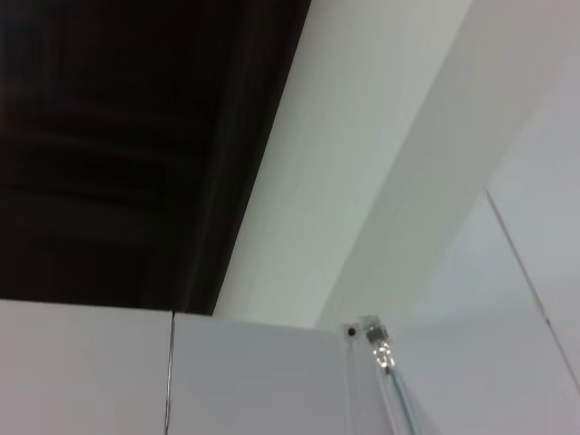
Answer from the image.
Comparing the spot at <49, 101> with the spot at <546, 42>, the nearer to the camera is the spot at <546, 42>.
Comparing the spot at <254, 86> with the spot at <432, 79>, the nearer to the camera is the spot at <432, 79>.
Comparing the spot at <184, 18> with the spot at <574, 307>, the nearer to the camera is the spot at <574, 307>.
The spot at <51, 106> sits 10.3 ft from the camera.
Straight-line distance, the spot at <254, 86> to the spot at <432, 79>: 5.1 ft.
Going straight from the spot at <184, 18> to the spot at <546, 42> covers 6.7 ft.
